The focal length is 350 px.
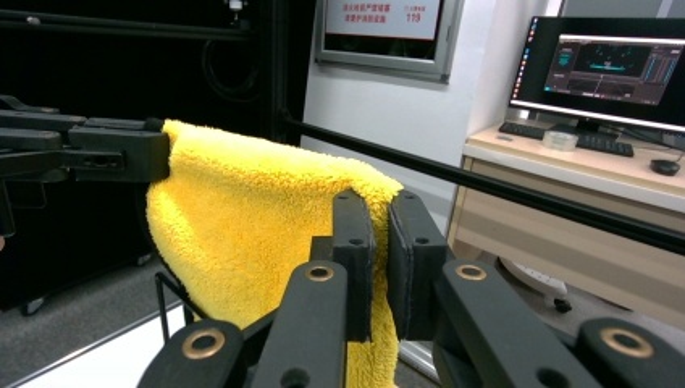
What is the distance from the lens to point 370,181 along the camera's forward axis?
0.114m

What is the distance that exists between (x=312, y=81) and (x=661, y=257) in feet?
4.641

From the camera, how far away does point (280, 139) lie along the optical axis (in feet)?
4.812

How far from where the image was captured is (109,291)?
1.457 metres

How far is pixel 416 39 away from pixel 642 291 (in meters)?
1.079

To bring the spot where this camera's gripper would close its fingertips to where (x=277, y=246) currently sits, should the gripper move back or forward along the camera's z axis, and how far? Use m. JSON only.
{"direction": "forward", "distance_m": 0.036}

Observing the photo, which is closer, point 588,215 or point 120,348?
point 120,348

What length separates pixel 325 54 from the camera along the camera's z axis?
4.926 feet

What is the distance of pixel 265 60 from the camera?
4.384 ft

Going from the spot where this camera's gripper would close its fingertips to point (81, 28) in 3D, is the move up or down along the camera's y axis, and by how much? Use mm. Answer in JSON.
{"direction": "up", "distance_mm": 443}

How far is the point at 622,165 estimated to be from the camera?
105.7 cm

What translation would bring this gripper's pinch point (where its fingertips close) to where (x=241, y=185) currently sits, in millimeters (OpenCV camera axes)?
(-53, -10, 42)

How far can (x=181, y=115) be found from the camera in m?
1.330

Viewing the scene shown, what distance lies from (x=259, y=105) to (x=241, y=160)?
141.7cm

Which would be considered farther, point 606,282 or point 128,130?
point 606,282

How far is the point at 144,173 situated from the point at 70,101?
1169 mm

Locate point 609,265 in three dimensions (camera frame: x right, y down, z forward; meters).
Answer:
(0.843, 0.227, 1.095)

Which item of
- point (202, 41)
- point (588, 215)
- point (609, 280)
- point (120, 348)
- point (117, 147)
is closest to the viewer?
point (117, 147)

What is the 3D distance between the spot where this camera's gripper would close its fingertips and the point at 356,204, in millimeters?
14

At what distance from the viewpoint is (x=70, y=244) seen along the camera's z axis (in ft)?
4.393

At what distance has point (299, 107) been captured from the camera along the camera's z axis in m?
1.662

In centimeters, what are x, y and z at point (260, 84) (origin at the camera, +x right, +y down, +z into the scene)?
(-31.9, -42.9, 138.3)

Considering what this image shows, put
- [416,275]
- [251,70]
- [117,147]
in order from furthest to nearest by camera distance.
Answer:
[251,70], [117,147], [416,275]

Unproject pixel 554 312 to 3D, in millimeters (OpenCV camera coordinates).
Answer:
(919, 513, 1503)

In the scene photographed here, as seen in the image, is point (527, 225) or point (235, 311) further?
point (527, 225)

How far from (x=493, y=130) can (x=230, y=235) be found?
1.374 m

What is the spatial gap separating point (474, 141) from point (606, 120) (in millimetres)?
526
